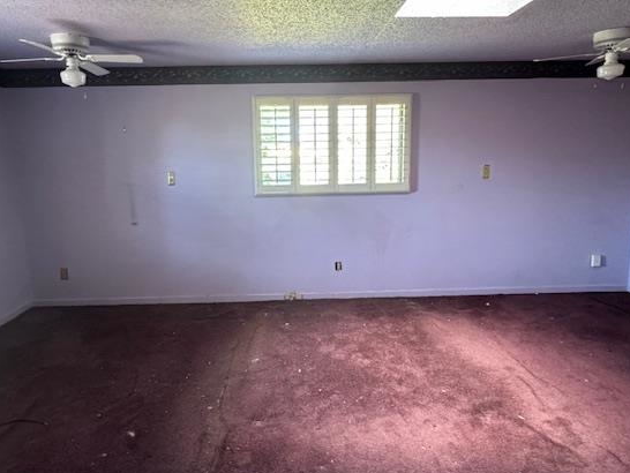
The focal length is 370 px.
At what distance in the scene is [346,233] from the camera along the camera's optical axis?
405 cm

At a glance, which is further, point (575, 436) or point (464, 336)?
point (464, 336)

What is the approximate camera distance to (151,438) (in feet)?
6.99

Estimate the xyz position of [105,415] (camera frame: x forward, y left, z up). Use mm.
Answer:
(2303, 1313, -1119)

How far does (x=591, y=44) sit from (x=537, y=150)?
1091mm

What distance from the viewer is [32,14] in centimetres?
207

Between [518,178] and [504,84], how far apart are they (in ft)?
3.21

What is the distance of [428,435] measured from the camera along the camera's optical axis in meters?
2.20

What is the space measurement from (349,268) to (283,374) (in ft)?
5.31

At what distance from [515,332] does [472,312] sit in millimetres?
466

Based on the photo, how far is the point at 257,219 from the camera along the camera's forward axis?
3934mm

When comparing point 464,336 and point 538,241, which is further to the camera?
point 538,241

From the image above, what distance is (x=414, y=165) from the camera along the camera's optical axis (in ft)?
13.0

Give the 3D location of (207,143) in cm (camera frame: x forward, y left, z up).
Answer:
(374, 112, 96)

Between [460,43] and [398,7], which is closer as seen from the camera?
[398,7]

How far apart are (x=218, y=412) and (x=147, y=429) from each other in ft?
1.38

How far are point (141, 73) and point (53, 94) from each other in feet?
3.05

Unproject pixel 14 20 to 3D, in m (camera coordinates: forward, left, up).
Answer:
(2.15, 1.87, 1.34)

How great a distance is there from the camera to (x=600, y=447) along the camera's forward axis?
7.03ft

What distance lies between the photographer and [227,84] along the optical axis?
366cm

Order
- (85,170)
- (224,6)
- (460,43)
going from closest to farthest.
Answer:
(224,6) < (460,43) < (85,170)

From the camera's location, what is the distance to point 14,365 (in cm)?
283

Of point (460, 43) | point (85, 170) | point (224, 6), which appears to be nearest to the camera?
point (224, 6)
